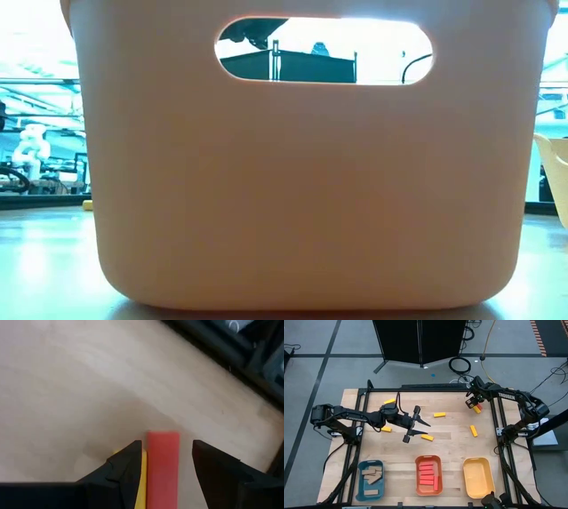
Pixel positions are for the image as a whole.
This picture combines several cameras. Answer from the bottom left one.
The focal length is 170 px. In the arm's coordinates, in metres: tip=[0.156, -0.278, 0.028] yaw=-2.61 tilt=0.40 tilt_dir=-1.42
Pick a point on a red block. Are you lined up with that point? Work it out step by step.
Red block: at (163, 464)
Where the gripper would land: (160, 440)
Offset right in the picture ≈ 0.002 m
Offset up in the picture ≈ -0.020 m
Picture right, in the arm's axes = (cos(yaw), sin(yaw)) = (cos(-2.61), sin(-2.61)) = (-0.862, -0.507)
Picture up, in the arm's axes = (-sin(yaw), cos(yaw)) = (0.507, -0.862)
Move = offset right × picture right + offset up × picture up = 0.002 × (-0.862, -0.507) + (-0.020) × (0.507, -0.862) = (-0.012, 0.016) m
Target = tip + move = (0.156, -0.278) + (-0.012, 0.016) = (0.144, -0.262) m
Length of the move = √((-0.012)² + 0.016²) = 0.02000 m
Lined up (within 0.02 m)? 0.02000 ≥ 0.02, so no
